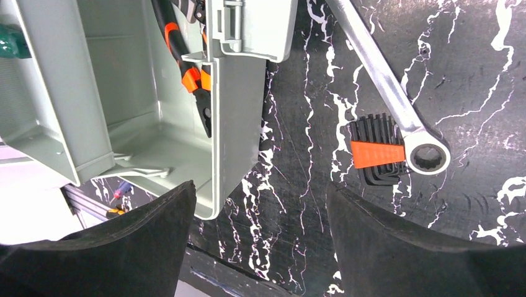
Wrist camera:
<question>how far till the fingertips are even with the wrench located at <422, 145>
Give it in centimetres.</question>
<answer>Around 7.6cm</answer>
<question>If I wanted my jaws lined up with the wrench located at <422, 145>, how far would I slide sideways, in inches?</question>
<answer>Right 5.8in</answer>
